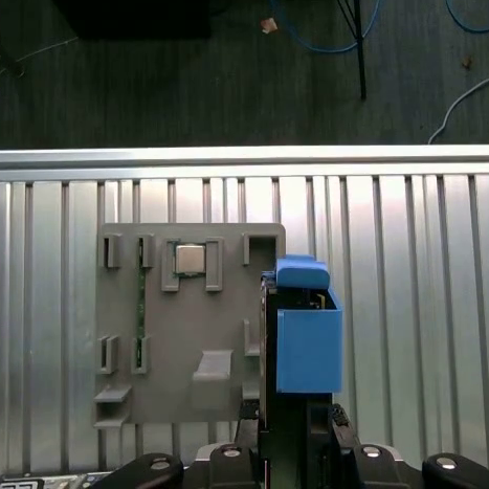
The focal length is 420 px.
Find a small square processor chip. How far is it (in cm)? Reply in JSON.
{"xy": [191, 261], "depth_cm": 44.9}
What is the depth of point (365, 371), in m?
0.471
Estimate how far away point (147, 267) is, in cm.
44.0
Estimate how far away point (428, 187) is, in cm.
49.3
